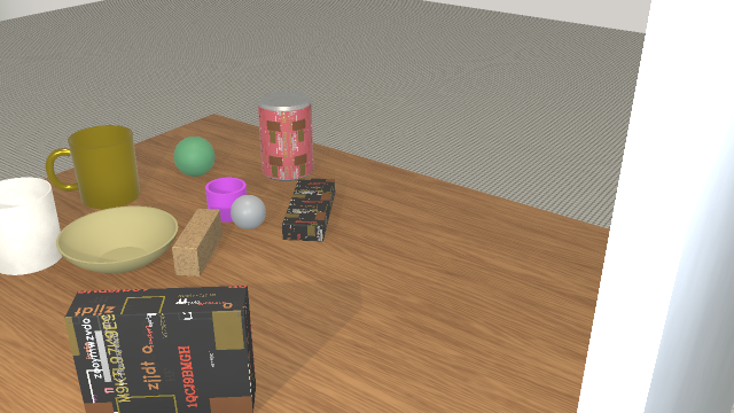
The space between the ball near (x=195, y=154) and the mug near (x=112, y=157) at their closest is 5.5 cm.
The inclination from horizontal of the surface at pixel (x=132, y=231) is 38 degrees.
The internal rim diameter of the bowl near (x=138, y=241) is 12.6 cm.
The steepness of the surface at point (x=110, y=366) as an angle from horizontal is 90 degrees.
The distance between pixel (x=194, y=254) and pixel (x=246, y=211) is 10.3 cm.
